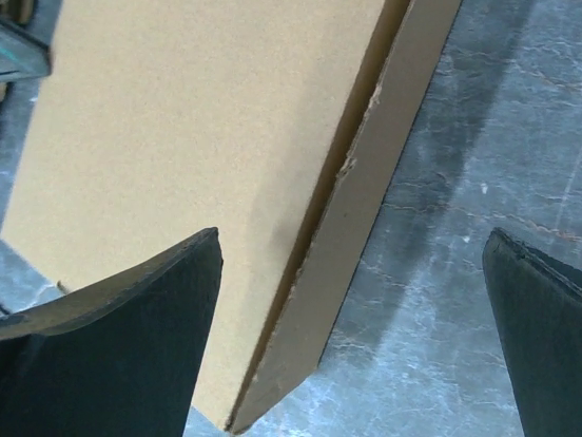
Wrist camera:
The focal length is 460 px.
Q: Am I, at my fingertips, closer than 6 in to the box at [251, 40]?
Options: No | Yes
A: Yes
